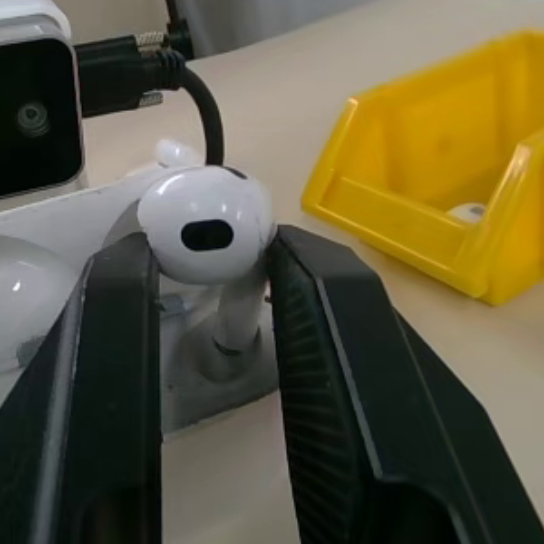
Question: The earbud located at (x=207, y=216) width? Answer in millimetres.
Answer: 18 mm

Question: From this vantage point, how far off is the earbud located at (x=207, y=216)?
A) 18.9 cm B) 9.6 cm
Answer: B

